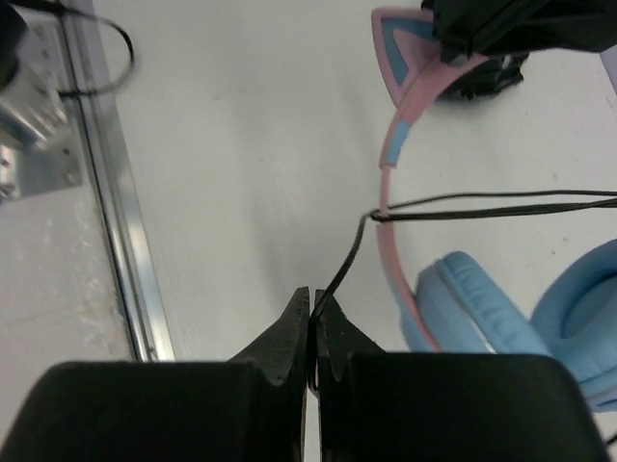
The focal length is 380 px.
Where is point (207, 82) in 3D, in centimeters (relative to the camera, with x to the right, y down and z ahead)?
(-13.0, -18.6, 46.3)

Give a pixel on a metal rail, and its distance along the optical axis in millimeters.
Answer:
[106, 192], 418 millimeters

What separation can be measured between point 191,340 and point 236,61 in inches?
13.43

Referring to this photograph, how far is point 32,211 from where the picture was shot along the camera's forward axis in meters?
0.398

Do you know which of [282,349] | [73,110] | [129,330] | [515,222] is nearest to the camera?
[282,349]

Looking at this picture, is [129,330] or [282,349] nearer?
[282,349]

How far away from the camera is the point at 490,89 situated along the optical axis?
0.480 m

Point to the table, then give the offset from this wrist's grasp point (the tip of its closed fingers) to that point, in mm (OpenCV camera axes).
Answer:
(241, 144), offset (-84, -130, 307)

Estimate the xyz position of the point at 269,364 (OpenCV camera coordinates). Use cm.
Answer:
(-0.9, 2.6, 7.5)

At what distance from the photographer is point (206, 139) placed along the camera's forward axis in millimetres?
450

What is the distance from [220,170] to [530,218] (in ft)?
1.339

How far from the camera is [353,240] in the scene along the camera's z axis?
0.456 meters

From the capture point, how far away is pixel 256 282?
0.428 m

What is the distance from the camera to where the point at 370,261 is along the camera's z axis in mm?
455

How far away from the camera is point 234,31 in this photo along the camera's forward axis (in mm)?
482

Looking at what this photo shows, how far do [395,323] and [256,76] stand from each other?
1.145ft

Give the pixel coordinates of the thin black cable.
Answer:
[348, 261]

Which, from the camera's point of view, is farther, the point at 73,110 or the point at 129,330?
the point at 73,110

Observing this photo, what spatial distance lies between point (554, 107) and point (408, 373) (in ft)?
2.123

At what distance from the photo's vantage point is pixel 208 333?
0.410 m
